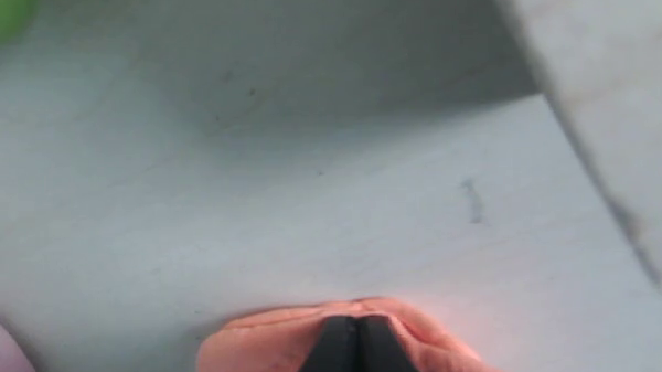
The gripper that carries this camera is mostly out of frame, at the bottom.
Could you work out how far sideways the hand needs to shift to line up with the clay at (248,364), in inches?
Left: 1 inch.

